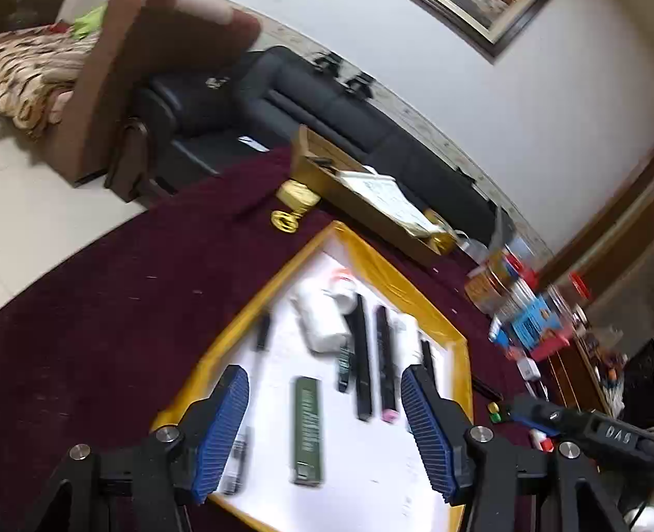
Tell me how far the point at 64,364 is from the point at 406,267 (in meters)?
0.48

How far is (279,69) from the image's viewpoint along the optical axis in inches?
53.54

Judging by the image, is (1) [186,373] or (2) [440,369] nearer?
(1) [186,373]

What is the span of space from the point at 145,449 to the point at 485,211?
1.87 meters

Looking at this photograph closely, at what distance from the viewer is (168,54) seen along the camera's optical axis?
95.3 centimetres

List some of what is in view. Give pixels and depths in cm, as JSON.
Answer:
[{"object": "white board", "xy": [366, 467], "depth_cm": 20.2}]

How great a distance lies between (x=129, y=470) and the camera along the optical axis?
0.06m

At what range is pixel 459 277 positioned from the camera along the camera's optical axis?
0.68 m

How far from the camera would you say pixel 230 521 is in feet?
0.40

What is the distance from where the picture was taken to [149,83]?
0.96m

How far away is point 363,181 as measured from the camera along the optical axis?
0.58 m

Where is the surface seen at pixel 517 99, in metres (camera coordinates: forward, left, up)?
(1.418, -1.085, 0.975)

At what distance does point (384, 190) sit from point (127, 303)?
1.724 feet

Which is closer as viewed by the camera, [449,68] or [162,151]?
[162,151]

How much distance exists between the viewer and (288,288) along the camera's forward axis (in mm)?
289

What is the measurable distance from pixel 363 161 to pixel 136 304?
4.804 feet

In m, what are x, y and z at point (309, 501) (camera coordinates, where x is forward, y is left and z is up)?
(0.158, 0.011, -0.145)

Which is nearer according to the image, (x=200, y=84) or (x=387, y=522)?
(x=387, y=522)
